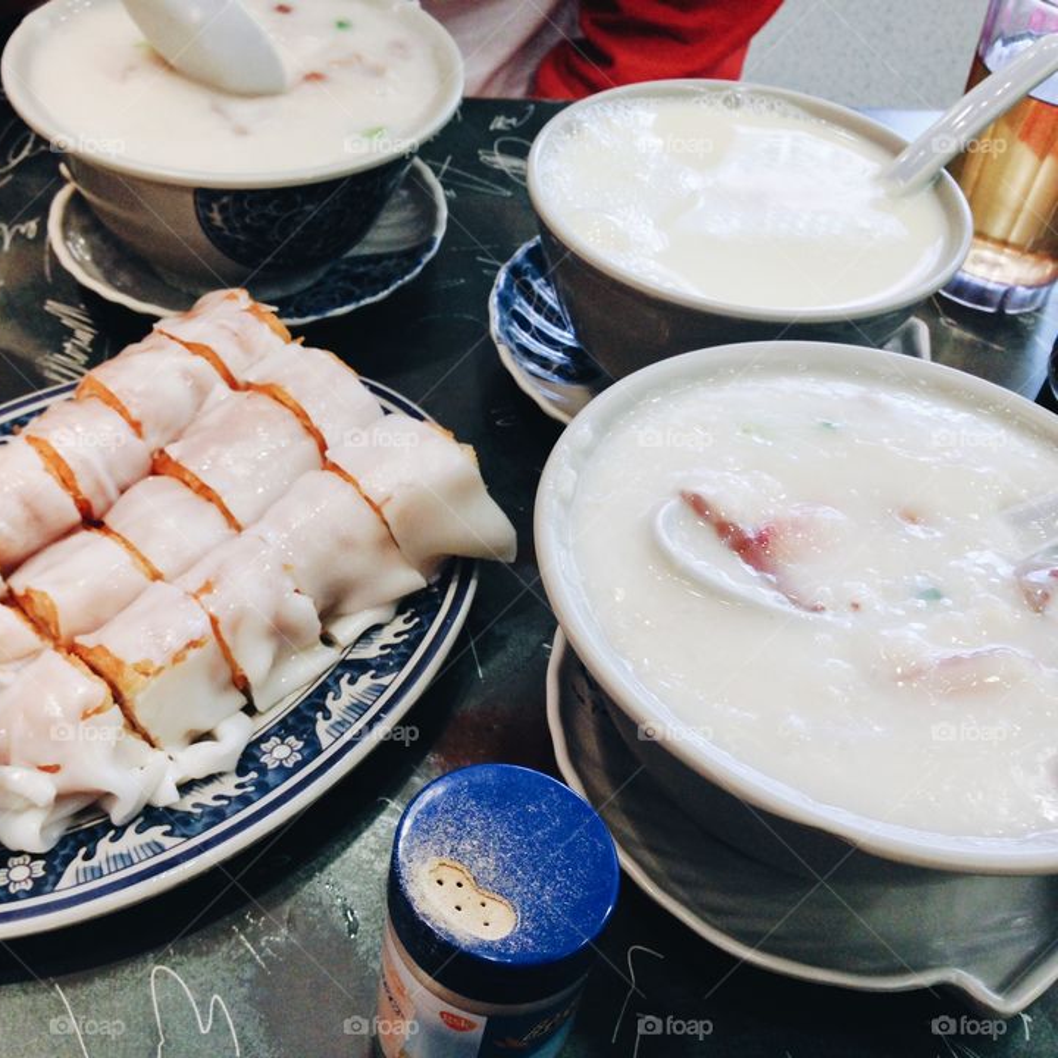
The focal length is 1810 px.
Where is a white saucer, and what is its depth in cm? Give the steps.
Pixel: (304, 306)
Edges: (63, 265), (440, 247)
Size in the image = sqrt((440 - 63)^2 + (265 - 247)^2) = 377 px
Actual size ≈ 16.7 cm
Depth = focal length * actual size / size in the image = 1810 * 16.7 / 377 = 80.2 cm
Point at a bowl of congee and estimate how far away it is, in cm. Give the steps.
Pixel: (735, 222)
Edges: (532, 200), (969, 240)
Size in the image = sqrt((969 - 532)^2 + (240 - 200)^2) = 439 px
Actual size ≈ 17.3 cm
Depth = focal length * actual size / size in the image = 1810 * 17.3 / 439 = 71.3 cm
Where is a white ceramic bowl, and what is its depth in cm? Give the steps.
Pixel: (691, 318)
Edges: (550, 265), (969, 247)
Size in the image = sqrt((969 - 550)^2 + (265 - 247)^2) = 419 px
Actual size ≈ 15.6 cm
Depth = focal length * actual size / size in the image = 1810 * 15.6 / 419 = 67.4 cm
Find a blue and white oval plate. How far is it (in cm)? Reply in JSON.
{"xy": [97, 858], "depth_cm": 57.3}
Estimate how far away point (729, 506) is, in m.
0.58
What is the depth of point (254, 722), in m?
0.62
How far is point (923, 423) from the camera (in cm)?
61.6
